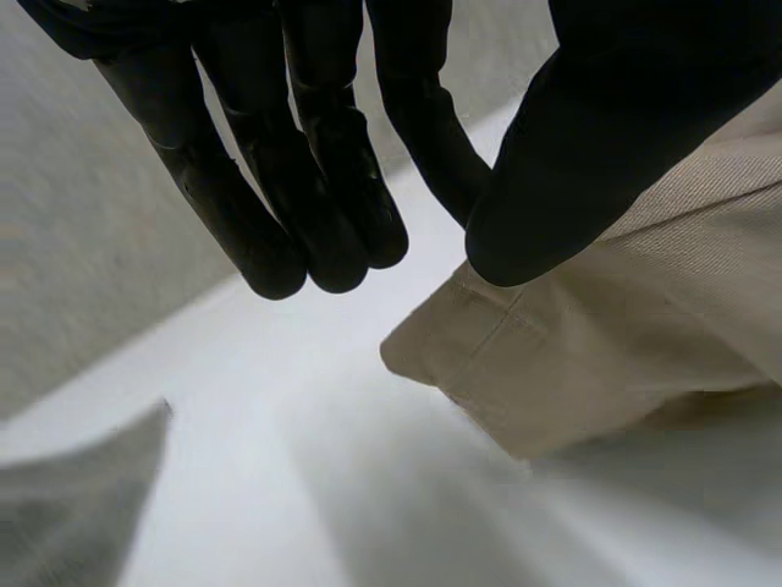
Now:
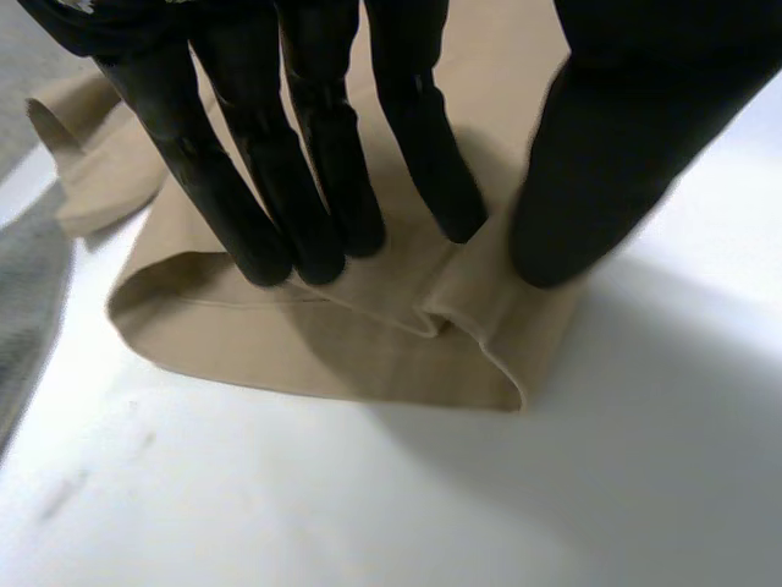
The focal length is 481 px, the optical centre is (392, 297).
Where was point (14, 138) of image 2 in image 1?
[136, 340]
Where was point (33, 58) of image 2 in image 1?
[179, 280]
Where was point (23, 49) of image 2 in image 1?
[174, 273]
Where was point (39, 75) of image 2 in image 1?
[178, 293]
